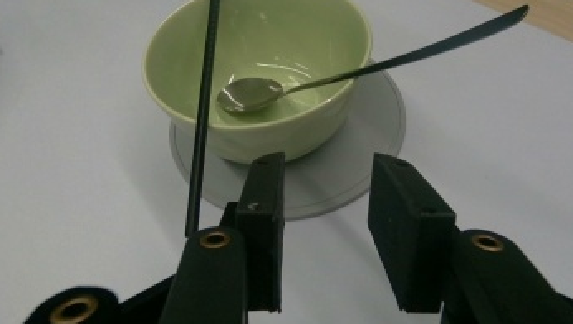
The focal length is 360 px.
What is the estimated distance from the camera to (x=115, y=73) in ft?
0.96

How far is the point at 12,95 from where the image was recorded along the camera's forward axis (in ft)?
0.95

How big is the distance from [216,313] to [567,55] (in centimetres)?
32.1

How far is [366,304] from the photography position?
0.18 meters

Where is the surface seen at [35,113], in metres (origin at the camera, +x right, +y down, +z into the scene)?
(-0.192, -0.037, 0.276)

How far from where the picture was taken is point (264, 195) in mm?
80

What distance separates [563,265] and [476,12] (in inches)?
8.54

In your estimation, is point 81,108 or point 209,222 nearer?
point 209,222

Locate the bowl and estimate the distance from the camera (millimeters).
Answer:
(262, 63), 251 millimeters

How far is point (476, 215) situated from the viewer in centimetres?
19.9

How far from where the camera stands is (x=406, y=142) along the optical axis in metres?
0.23

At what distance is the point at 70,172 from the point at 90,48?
133 millimetres

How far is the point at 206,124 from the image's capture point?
6.32 inches

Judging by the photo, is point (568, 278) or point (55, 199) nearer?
point (568, 278)

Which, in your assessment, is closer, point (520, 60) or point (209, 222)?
point (209, 222)

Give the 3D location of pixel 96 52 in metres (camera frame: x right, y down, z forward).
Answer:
(-0.164, -0.096, 0.312)

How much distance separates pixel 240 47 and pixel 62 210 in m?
0.15

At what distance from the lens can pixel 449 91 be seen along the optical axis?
252mm
